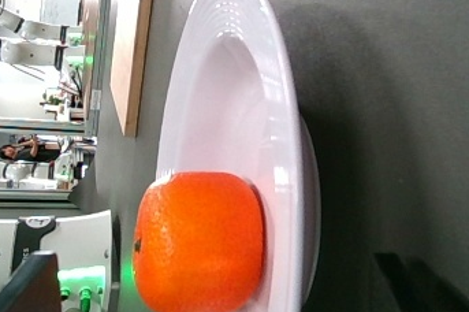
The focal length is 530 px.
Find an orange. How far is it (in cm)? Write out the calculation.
Position in the image: (197, 244)
Endpoints: (134, 244), (265, 244)
Span in the image = 265 - 134 = 131 px
True span ≈ 6.1 cm
Depth = focal length × true span / span in the image = 530 × 6.1 / 131 = 24.7 cm
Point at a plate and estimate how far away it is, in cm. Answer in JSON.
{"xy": [237, 67], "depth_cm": 27.0}
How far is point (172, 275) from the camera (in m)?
0.229
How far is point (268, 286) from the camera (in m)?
0.231
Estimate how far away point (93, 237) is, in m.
0.813
